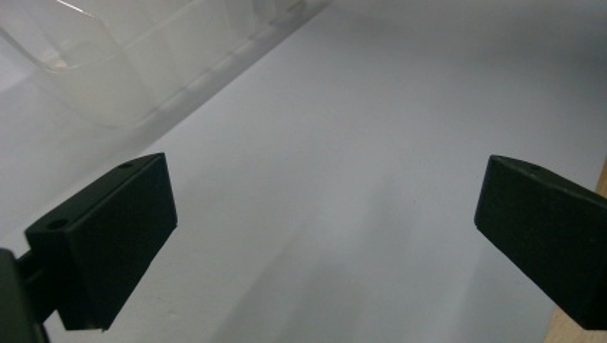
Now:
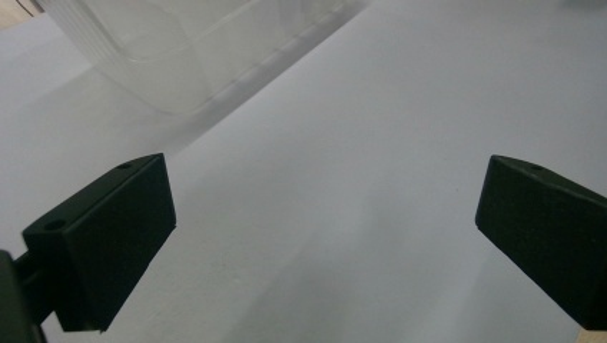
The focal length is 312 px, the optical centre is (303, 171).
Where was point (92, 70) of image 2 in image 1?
[27, 80]
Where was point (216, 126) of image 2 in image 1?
[161, 139]
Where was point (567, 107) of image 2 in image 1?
[531, 107]
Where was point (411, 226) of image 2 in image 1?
[367, 245]
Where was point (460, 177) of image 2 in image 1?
[420, 188]
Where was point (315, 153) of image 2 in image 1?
[267, 166]
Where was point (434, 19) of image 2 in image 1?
[397, 16]
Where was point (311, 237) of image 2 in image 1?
[258, 263]
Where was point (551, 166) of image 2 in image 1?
hidden
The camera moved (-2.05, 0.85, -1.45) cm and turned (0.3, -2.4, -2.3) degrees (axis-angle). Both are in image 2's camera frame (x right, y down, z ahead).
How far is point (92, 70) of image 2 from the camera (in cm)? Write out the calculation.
Same point in image 1: (27, 80)
Lens distortion: small
With the camera's turn undone = (27, 80) rotated by (-0.3, 2.4, 2.3) degrees = (54, 75)
Disparity in x = 54 - 92 = -38 px
Pixels from centre = 54 - 303 = -249 px
Depth = (focal length × move right - pixels from centre × move ahead) / disparity = (312 × (-2.05) - (-249) × (-1.45)) / (-38) = (-639.6 - 361.05) / (-38) = -1000.65 / (-38) = 26.3 cm
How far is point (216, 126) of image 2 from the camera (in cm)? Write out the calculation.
Same point in image 1: (161, 139)
Lens distortion: small
With the camera's turn undone = (161, 139) rotated by (-0.3, 2.4, 2.3) degrees = (178, 136)
Disparity in x = 178 - 216 = -38 px
Pixels from centre = 178 - 303 = -125 px
Depth = (focal length × move right - pixels from centre × move ahead) / disparity = (312 × (-2.05) - (-125) × (-1.45)) / (-38) = (-639.6 - 181.25) / (-38) = -820.85 / (-38) = 21.6 cm
